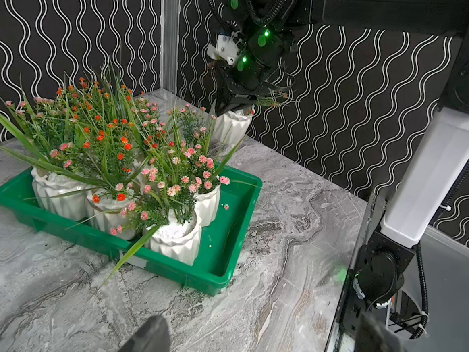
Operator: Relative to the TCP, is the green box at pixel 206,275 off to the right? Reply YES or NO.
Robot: NO
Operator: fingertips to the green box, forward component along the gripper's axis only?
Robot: 226 millimetres
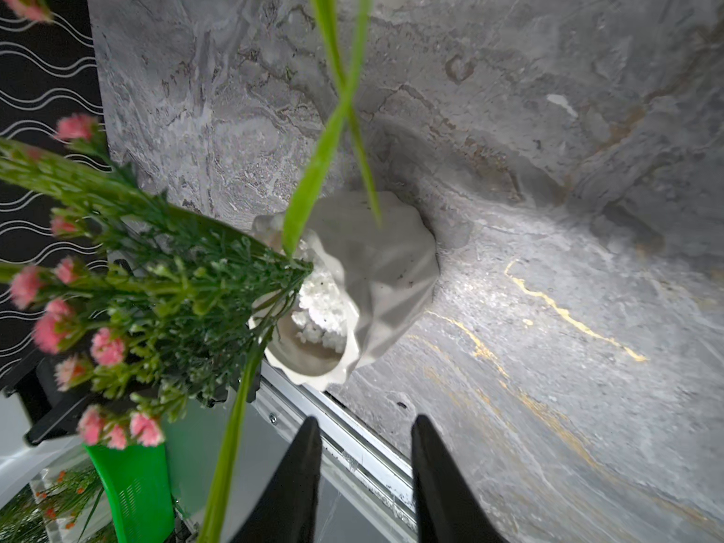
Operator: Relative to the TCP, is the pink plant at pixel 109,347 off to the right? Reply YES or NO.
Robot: NO
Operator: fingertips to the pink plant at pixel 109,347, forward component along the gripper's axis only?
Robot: 11 millimetres
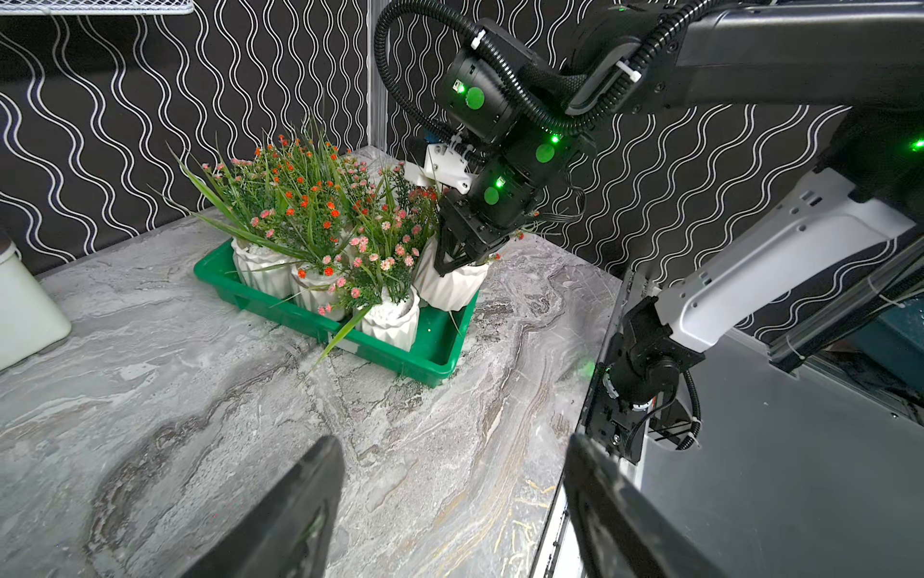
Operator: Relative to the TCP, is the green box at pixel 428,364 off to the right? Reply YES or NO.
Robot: NO
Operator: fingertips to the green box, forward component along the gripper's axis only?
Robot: 246 millimetres
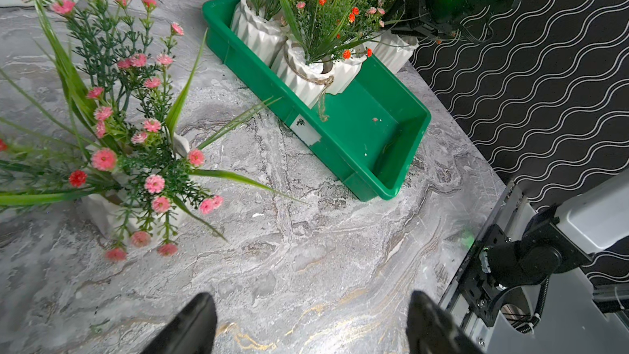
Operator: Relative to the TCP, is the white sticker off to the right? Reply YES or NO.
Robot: NO
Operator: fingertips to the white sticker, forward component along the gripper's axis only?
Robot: 318 millimetres
